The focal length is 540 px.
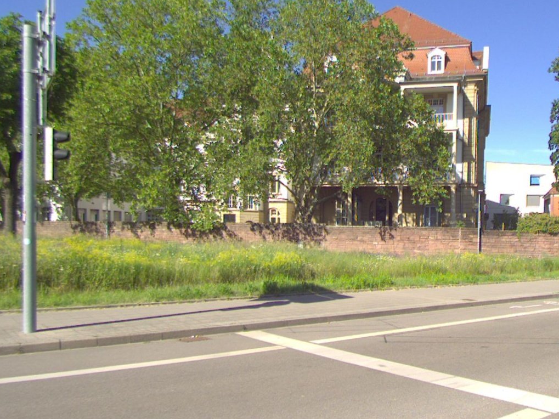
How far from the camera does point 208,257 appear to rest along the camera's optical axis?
16.6 metres

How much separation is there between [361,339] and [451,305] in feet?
18.1

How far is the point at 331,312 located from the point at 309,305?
3.30ft

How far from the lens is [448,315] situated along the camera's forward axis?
11.7m

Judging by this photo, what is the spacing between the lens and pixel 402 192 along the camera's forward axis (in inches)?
1791

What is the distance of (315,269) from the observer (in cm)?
1713

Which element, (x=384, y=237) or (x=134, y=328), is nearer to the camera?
(x=134, y=328)

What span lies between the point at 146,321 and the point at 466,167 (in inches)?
1624

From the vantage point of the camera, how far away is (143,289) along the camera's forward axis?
1331 centimetres

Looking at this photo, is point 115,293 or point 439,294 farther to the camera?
point 439,294

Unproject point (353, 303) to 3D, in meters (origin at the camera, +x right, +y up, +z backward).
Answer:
(1.77, -2.15, -12.81)

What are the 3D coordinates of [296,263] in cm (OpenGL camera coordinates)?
(55, -161, -1686)

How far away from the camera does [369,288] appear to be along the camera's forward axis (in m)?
15.7

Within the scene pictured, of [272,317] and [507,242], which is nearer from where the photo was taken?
[272,317]

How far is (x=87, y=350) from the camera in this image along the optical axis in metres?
8.15

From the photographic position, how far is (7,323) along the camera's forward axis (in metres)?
9.53

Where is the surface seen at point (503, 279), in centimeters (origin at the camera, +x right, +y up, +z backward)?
(850, -253, -1974)

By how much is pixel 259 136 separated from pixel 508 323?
2551 cm

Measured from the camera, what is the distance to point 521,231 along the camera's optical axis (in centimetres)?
3365

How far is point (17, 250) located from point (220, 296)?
5805 mm

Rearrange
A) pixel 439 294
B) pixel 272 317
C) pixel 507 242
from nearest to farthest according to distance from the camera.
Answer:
pixel 272 317 → pixel 439 294 → pixel 507 242

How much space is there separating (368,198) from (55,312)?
40.7 metres

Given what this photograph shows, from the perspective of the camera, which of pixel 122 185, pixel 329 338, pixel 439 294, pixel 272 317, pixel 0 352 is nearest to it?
pixel 0 352
